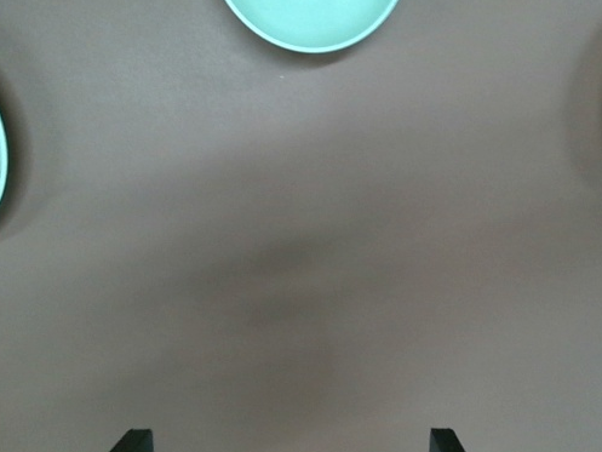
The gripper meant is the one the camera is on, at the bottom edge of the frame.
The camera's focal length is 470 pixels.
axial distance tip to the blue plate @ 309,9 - 202 millimetres
